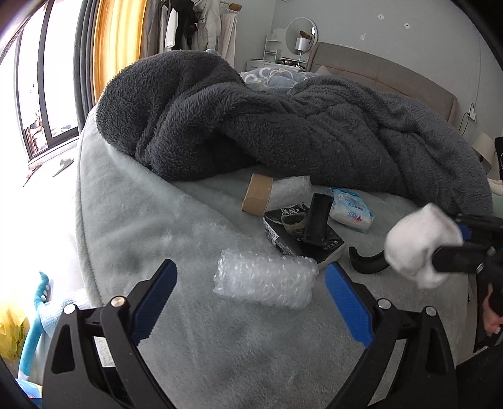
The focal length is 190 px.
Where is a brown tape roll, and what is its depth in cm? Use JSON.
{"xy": [258, 198], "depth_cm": 17.7}
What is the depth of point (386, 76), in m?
1.087
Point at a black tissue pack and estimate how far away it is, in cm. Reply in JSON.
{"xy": [301, 232], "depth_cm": 17.3}
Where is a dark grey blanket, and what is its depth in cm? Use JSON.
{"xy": [283, 125], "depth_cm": 21.5}
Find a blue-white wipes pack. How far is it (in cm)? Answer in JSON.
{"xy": [351, 210], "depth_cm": 19.9}
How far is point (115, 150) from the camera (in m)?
0.266
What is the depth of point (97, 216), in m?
0.172
